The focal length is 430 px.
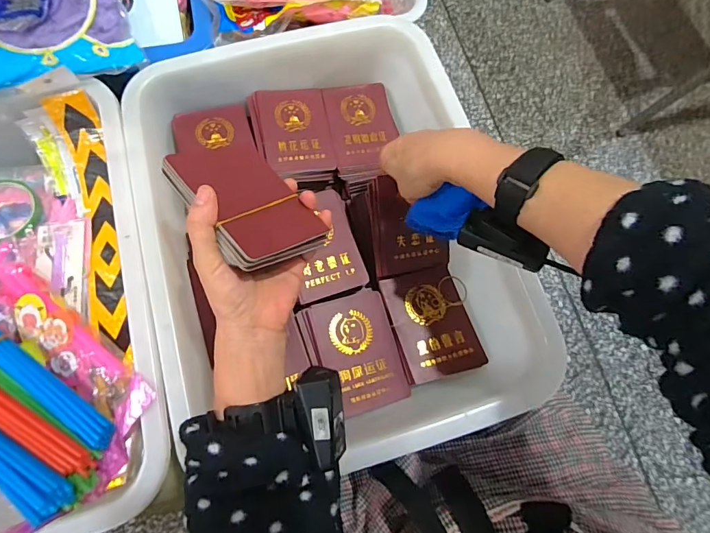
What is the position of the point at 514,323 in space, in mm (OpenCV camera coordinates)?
(155, 55, 449)

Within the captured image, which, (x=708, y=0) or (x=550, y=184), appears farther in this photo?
(x=708, y=0)

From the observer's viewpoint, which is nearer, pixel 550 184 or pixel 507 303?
pixel 550 184

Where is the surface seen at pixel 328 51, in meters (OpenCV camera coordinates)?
(-0.033, -0.256, 0.487)

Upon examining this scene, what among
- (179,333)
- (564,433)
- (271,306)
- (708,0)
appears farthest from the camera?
(708,0)

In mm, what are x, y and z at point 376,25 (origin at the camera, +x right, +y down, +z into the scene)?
(23, -279, 479)

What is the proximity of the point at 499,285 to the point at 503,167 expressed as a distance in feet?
0.561

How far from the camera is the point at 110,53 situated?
1.398ft

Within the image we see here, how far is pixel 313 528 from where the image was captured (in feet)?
1.019

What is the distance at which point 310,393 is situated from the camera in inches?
12.42

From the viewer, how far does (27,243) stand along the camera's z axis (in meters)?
0.448

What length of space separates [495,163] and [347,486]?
1.510 ft

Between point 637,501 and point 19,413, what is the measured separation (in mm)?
642

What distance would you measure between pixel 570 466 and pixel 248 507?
409 mm

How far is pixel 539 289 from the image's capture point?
424mm

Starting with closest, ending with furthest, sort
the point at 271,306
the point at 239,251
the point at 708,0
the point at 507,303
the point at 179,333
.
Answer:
the point at 239,251, the point at 271,306, the point at 179,333, the point at 507,303, the point at 708,0

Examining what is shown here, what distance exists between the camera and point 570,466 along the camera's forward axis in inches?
21.27

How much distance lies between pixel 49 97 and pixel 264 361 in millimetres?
382

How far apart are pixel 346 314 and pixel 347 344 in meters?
0.032

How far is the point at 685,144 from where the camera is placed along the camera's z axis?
4.182 feet

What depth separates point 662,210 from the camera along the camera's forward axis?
0.262 m

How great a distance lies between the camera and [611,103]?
1285 mm
